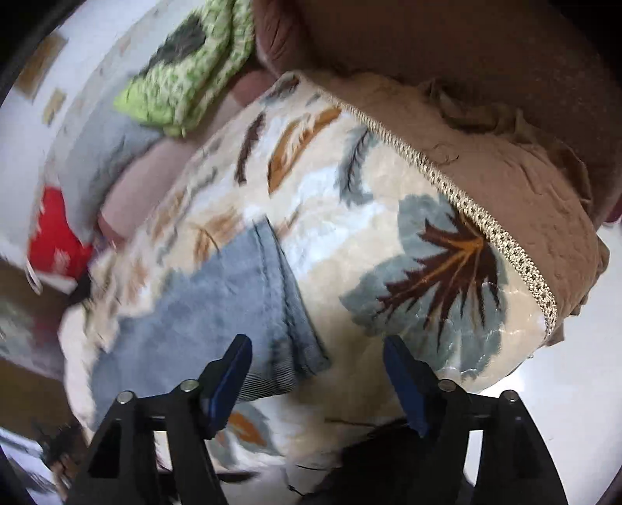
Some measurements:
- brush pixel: no brush in this image
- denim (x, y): (218, 310)
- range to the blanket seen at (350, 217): 213 millimetres
